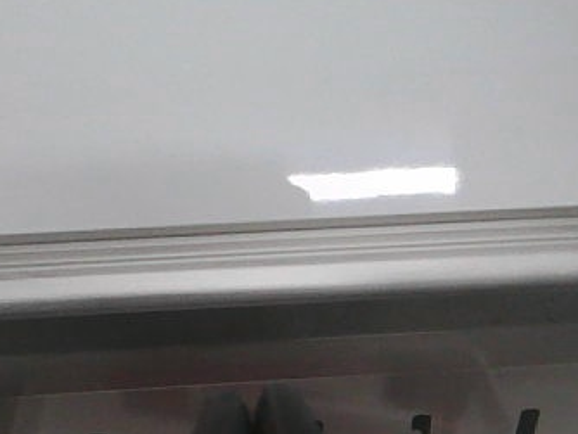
real distance the point at (x=277, y=277) to the point at (x=59, y=30) ... 82mm.
range the point at (x=175, y=121) to the point at (x=130, y=94) ... 13mm.
estimated depth of the point at (x=277, y=277) ... 207mm.
